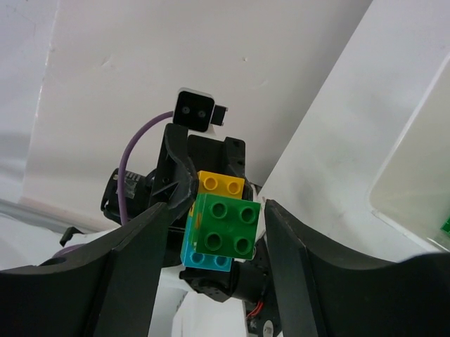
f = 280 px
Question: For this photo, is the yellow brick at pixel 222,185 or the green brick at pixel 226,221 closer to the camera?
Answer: the green brick

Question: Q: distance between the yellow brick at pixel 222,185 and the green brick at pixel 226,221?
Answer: ~0.037 metres

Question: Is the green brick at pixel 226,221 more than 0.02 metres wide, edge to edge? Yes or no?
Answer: yes

